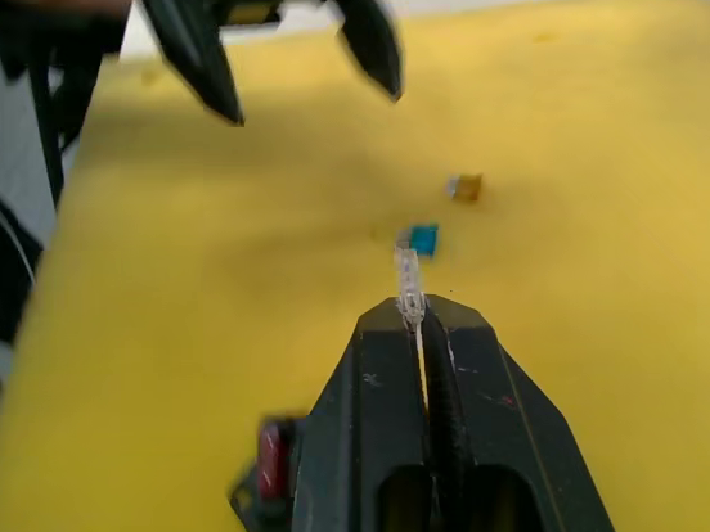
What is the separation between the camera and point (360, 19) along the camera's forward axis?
231mm

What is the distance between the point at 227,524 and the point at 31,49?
3.492ft

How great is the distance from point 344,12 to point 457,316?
200mm

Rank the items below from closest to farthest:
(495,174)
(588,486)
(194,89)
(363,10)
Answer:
(588,486)
(194,89)
(363,10)
(495,174)

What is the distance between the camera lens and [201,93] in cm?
18.7

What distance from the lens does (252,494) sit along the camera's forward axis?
0.157 meters

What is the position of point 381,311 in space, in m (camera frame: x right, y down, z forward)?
(0.005, 0.008, 0.086)

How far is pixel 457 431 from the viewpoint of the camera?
2.42 inches

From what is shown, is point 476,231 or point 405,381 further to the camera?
point 476,231

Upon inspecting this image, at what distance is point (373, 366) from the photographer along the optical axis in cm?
6.8

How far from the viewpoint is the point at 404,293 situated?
0.090m

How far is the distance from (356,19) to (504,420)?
21.6cm

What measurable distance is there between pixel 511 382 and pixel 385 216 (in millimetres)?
192

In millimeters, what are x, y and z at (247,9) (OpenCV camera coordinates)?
(-49, -117, 233)

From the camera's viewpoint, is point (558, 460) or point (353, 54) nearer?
point (558, 460)

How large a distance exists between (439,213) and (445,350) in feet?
0.617

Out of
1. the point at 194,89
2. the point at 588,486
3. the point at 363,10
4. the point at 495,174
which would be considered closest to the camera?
the point at 588,486

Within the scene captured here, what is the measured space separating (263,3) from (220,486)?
204 mm

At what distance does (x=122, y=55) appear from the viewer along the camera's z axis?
1.287 ft

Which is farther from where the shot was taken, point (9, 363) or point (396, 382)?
point (9, 363)

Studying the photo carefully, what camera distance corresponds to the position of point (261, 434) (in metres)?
0.153

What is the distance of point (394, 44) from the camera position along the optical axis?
0.743 ft

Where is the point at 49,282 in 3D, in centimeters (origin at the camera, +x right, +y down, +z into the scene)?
(-14.3, 0.8, 24.0)
